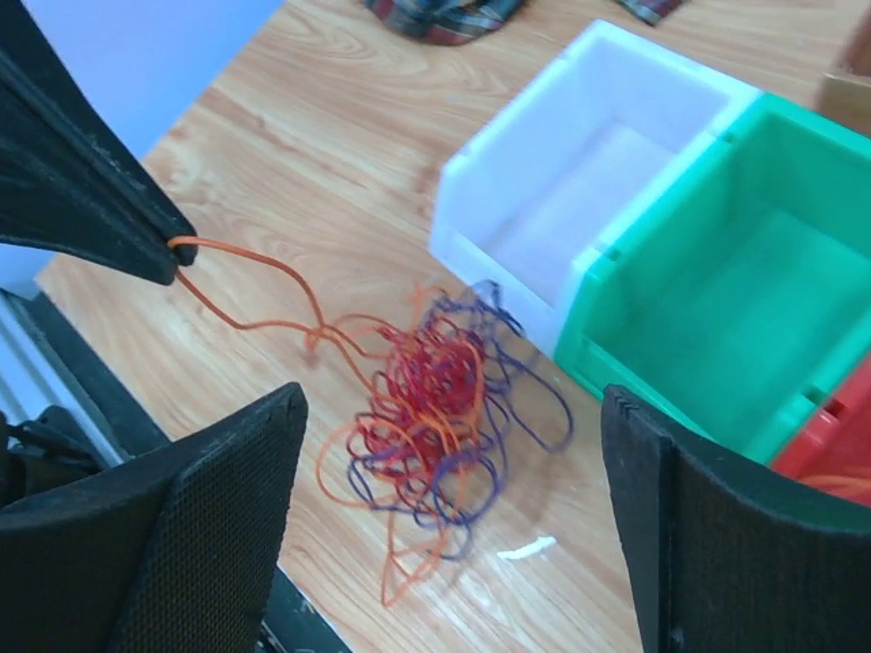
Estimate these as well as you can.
**Along whichever side is longest, how long is the white bin near (585, 148)? Answer in a sentence.**
The actual length of the white bin near (585, 148) is close to 176mm.

